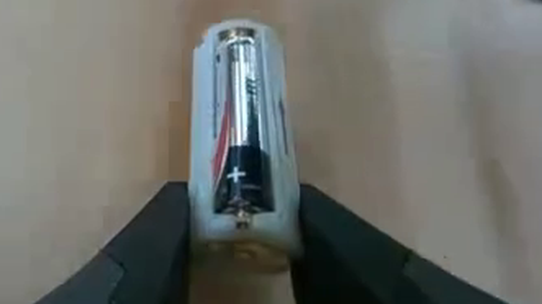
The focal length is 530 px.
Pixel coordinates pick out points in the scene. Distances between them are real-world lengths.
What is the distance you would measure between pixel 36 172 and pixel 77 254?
19 mm

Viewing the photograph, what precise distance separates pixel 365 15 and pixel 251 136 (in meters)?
0.10

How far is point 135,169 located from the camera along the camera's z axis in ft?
0.39

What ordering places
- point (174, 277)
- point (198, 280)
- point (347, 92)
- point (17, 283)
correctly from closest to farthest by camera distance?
point (174, 277) → point (17, 283) → point (198, 280) → point (347, 92)

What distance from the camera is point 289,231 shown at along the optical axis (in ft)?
0.30

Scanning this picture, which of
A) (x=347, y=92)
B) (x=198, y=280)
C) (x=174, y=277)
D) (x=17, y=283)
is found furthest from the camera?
(x=347, y=92)

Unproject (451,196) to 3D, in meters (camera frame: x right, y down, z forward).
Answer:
(0.057, 0.014, 0.184)

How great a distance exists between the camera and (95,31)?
125mm

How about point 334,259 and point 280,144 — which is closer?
point 334,259

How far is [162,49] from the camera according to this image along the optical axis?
0.443 feet

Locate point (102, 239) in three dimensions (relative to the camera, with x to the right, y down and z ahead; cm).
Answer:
(-3.6, 1.9, 10.9)

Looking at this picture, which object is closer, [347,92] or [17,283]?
[17,283]

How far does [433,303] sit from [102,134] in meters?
0.08

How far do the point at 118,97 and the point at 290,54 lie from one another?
5.9 centimetres

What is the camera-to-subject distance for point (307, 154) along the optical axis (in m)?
0.15

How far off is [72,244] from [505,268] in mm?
143

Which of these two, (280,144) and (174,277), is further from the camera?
(280,144)

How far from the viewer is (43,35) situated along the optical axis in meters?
0.12

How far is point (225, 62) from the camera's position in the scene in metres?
0.12

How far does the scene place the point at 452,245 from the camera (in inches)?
6.96

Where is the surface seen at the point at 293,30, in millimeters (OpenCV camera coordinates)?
(7, -38, 166)

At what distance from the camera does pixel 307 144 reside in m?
0.15

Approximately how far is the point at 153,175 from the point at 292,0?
0.267ft
